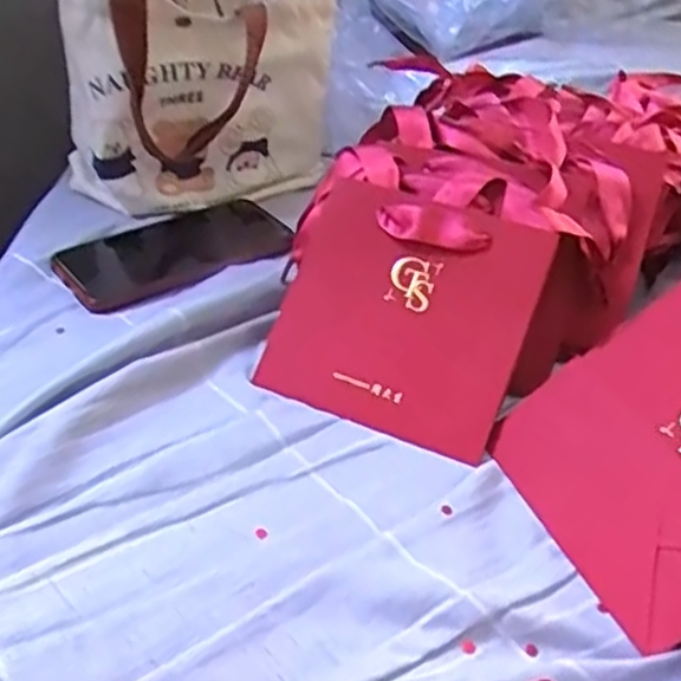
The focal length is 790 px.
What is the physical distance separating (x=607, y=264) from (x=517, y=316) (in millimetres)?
92

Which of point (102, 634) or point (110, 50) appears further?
point (110, 50)

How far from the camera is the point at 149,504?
390mm

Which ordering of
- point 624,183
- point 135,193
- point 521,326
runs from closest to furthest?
point 521,326 → point 624,183 → point 135,193

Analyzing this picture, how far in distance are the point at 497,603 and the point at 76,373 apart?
0.808 feet

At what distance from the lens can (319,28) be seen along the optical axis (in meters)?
0.615

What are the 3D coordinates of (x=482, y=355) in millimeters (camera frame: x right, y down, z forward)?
(79, 8, 443)

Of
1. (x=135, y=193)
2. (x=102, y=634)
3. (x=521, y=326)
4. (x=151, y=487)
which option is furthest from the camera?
(x=135, y=193)

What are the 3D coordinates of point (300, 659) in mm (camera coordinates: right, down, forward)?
(-17, 132, 332)

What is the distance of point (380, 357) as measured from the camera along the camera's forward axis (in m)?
0.455

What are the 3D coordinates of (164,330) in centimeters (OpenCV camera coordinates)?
(-10.3, -0.6, 46.3)

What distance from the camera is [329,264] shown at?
0.479m

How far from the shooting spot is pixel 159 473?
402 millimetres

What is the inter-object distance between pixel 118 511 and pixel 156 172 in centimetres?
30.4

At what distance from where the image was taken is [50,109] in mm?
628

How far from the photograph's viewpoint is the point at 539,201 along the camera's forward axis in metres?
0.460

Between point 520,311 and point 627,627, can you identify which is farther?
point 520,311

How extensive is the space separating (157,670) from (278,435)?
145mm

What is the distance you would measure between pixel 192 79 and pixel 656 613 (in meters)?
0.455

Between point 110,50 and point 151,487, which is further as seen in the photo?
point 110,50

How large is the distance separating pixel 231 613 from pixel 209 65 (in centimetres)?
39.6

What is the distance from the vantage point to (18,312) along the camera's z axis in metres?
0.508

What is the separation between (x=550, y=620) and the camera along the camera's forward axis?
0.348 meters
